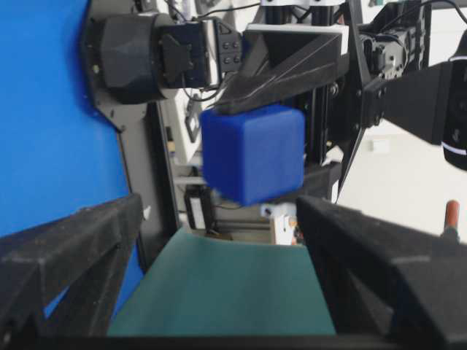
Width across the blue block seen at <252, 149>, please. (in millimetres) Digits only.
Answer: 50
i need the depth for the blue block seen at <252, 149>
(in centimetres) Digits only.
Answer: 21.9
